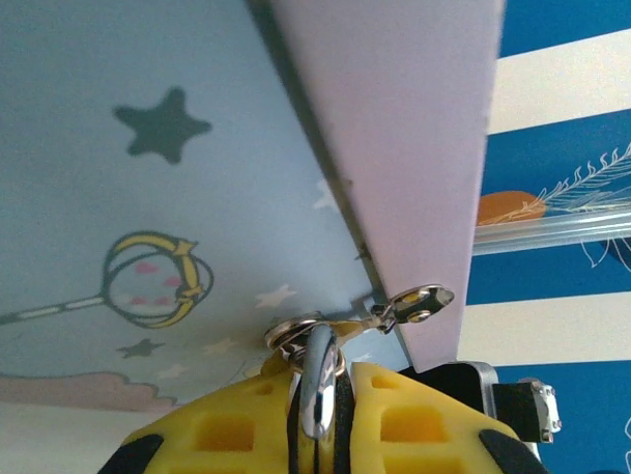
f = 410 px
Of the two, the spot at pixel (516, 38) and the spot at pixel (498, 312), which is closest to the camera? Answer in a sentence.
Looking at the spot at pixel (516, 38) and the spot at pixel (498, 312), the camera sits closer to the spot at pixel (516, 38).
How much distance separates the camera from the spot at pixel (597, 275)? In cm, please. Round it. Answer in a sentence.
The distance from the camera to the spot at pixel (597, 275) is 71 cm.
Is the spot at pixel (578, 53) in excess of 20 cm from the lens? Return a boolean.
true
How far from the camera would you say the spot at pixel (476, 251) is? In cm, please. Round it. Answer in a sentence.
The spot at pixel (476, 251) is at a depth of 78 cm.
